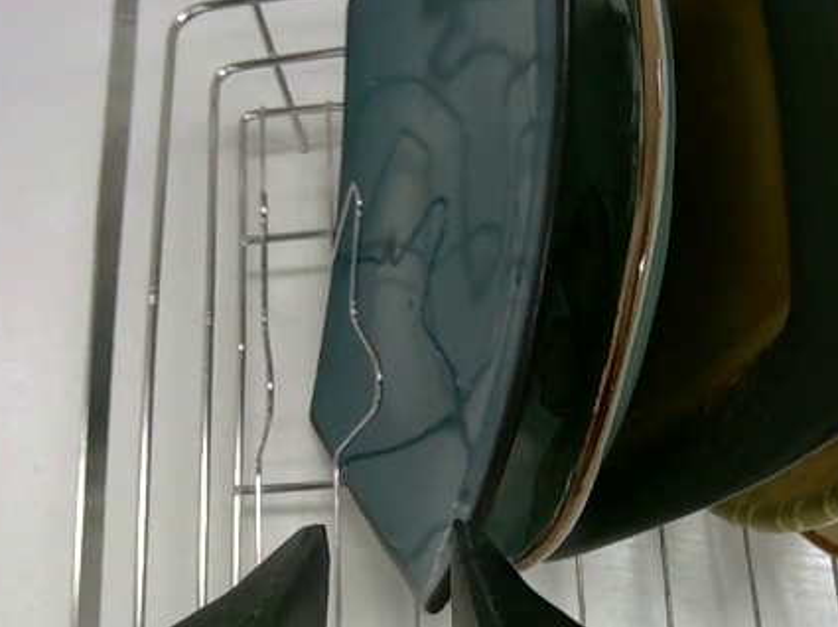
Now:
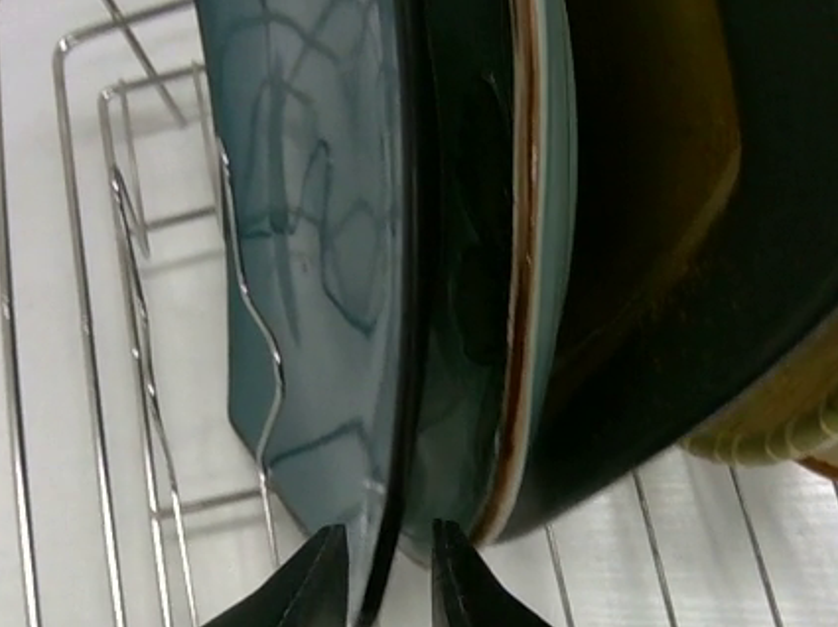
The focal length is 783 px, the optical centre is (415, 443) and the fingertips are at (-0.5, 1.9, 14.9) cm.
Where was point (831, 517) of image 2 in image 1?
[825, 587]
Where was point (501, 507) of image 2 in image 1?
[559, 533]
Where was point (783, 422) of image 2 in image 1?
[794, 500]
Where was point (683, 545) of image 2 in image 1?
[692, 590]
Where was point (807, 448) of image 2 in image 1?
[811, 524]
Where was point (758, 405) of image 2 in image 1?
[777, 484]
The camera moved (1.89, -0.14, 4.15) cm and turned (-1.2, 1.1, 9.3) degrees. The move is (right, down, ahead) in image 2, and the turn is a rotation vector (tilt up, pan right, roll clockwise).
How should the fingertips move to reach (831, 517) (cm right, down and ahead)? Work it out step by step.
In image 1: (825, 587)
Lens distortion: small
Corrected for the turn = (825, 587) rotated by (1.2, -1.1, -9.3) degrees = (821, 503)
Parallax in y = 503 - 517 = -14 px
Pixels from centre = 503 - 443 = 60 px
Depth = (focal length · move down - pixels from centre · move ahead) / parallax = (783 · (-0.14) - 60 · 4.15) / (-14) = (-109.62 - 249) / (-14) = -358.62 / (-14) = 25.6 cm
Right of the camera = (x - centre x) · depth / focal length = (831 - 415) · 25.6 / 783 = 13.6 cm
Down from the camera = (y - centre y) · depth / focal length = (517 - 443) · 25.6 / 783 = 2.4 cm
From the fingertips = (right, down, depth) - fingertips = (13.6, 2.4, 25.6) - (-0.5, 1.9, 14.9) = (14.1, 0.5, 10.7) cm
Between the fingers? no
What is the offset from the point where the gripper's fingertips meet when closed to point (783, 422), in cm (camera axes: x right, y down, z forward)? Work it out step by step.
In image 1: (794, 500)
Lens distortion: small
Corrected for the turn = (794, 500) rotated by (1.2, -1.1, -9.3) degrees = (778, 423)
Parallax in x = 778 - 783 = -5 px, too small to triangulate
Depth by eye ≈ 17.2 cm
Right of the camera = (x - centre x) · depth / focal length = (783 - 415) · 17.2 / 783 = 8.1 cm
Down from the camera = (y - centre y) · depth / focal length = (422 - 443) · 17.2 / 783 = -0.5 cm
From the fingertips = (right, down, depth) - fingertips = (8.1, -0.5, 17.2) - (-0.5, 1.9, 14.9) = (8.6, -2.4, 2.3) cm
Between the fingers? no
